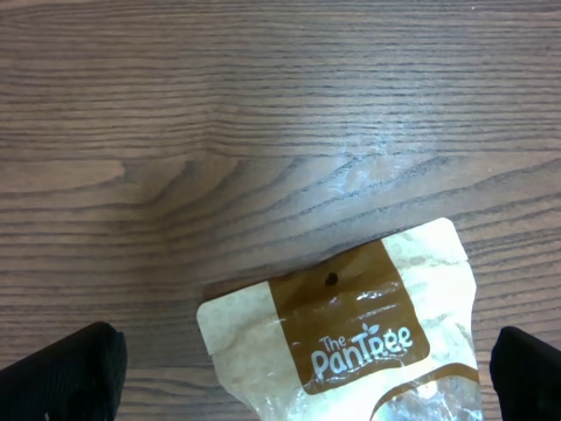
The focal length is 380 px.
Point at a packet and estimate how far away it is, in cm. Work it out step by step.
Location: (339, 343)
Opposite edges: (233, 394), (470, 315)
Apparent size = sqrt((470 - 233)^2 + (394 - 315)^2) = 250 px
Actual size ≈ 14.0 cm
Distance = focal length * actual size / apparent size = 380 * 14.0 / 250 = 21.3 cm
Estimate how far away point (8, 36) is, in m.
0.208
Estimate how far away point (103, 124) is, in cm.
21.3
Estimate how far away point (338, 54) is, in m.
0.214
